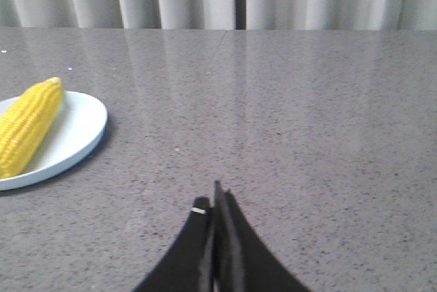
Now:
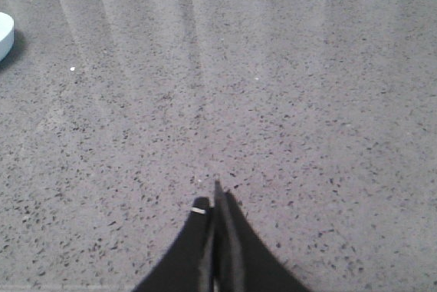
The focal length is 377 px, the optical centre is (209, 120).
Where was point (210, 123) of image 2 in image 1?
hidden
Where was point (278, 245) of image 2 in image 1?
out of view
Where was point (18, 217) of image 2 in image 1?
out of view
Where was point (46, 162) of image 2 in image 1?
[134, 266]
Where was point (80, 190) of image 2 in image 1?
out of view
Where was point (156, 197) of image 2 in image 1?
out of view
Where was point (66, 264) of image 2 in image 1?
out of view
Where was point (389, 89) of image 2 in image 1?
[412, 240]
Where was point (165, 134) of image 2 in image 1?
hidden
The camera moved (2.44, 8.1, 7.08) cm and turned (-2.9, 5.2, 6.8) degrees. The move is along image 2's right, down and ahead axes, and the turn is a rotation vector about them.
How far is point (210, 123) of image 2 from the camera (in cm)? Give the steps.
Match in image 1: hidden, so can't triangulate
Depth by eye ≈ 23.8 cm
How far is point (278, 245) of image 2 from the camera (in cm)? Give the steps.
Match in image 1: out of view, so can't triangulate
Depth by eye ≈ 16.1 cm
